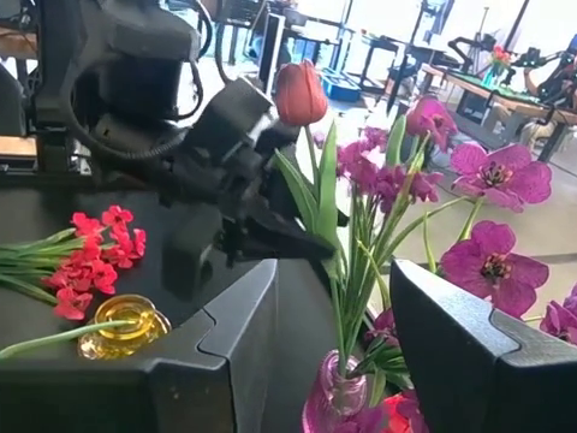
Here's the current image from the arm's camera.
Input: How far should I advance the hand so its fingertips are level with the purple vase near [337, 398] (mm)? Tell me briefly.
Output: 167 mm more.
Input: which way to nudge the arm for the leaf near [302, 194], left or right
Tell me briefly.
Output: Confirmed: left.
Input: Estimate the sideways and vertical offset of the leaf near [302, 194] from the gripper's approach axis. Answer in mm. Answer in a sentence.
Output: Go 13 mm left and 35 mm down.
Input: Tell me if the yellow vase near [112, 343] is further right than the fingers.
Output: nope
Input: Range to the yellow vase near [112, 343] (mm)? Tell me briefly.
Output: 305 mm or so.
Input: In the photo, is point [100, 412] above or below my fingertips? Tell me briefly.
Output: Point [100, 412] appears below the fingertips in the photo.
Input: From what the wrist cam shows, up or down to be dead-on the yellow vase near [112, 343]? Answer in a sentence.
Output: Shift down.
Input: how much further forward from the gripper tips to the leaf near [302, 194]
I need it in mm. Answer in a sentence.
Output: That'd be 184 mm.
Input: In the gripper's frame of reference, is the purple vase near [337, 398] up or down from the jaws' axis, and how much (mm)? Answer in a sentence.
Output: The gripper should go 218 mm down.
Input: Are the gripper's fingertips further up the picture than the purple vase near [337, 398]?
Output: Yep.
